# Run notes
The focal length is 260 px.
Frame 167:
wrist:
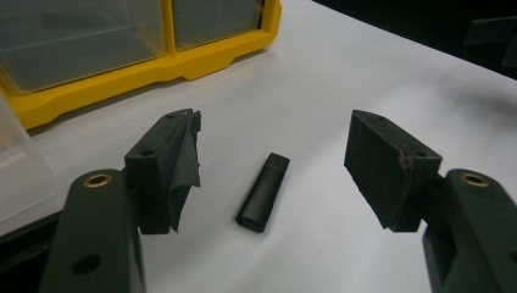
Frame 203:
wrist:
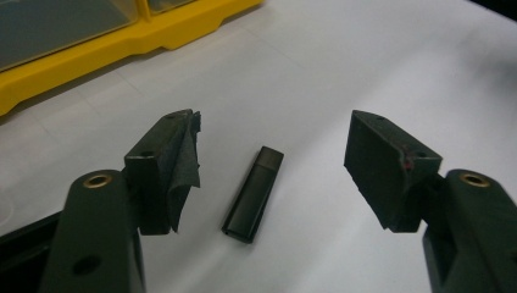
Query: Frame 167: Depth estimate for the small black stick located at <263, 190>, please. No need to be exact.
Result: Approx. 17 cm.
